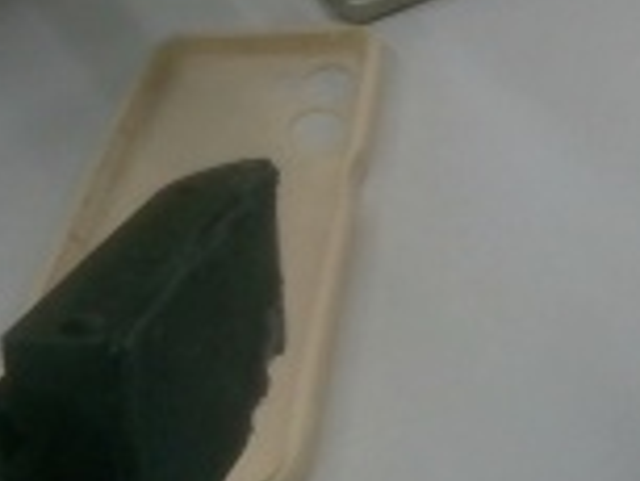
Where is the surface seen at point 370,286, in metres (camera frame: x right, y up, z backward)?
(0.015, -0.012, -0.255)

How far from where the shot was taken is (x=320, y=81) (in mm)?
311

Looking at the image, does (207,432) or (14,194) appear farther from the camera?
(14,194)

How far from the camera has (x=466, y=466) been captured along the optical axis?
8.53 inches

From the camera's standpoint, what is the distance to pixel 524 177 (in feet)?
0.873

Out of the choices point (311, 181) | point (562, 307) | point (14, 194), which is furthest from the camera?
point (14, 194)

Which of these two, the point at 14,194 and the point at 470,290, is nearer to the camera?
the point at 470,290

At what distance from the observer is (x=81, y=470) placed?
72 millimetres

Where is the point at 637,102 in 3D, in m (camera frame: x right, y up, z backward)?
(0.101, 0.043, -0.275)

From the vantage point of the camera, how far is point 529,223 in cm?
25.6

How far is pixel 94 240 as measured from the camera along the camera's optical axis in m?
0.289

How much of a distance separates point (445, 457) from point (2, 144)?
189 mm

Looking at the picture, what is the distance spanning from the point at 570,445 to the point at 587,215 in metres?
0.070

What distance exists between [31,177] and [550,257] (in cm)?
16.7

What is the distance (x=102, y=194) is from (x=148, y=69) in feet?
0.168

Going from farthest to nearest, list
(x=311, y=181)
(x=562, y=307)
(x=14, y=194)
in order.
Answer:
(x=14, y=194) > (x=311, y=181) > (x=562, y=307)

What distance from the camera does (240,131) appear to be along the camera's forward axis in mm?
305

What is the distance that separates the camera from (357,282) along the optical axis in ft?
0.844

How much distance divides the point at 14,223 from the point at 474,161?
14.0 centimetres

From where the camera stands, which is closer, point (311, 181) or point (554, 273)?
point (554, 273)

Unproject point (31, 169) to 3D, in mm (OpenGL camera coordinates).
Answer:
(-89, 24, -315)

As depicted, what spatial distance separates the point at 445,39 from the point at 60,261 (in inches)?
5.54

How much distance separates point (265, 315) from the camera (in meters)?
0.094
